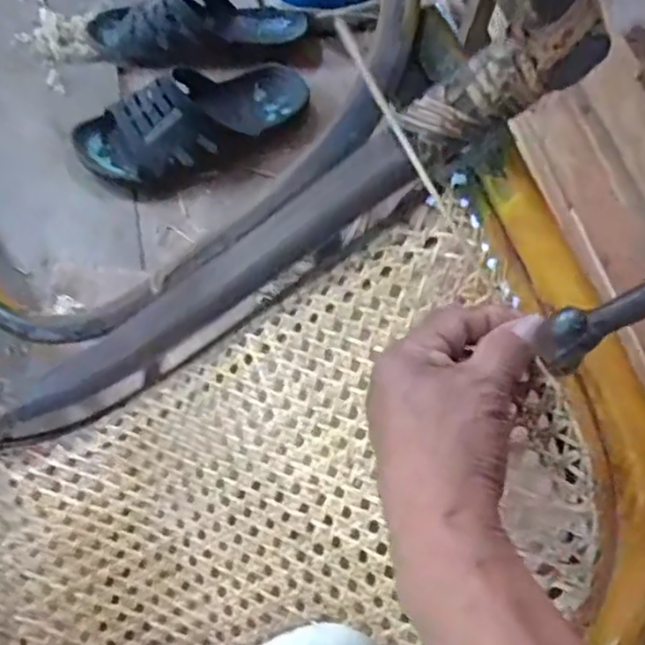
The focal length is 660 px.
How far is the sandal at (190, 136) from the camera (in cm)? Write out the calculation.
Opposite edges: (94, 174), (284, 66)
Actual size ≈ 22.2 cm
Size in pixels = sqrt((284 - 94)^2 + (174 - 66)^2) = 219 px
Distance = focal length * actual size / size in pixels = 660 * 22.2 / 219 = 66.9 cm
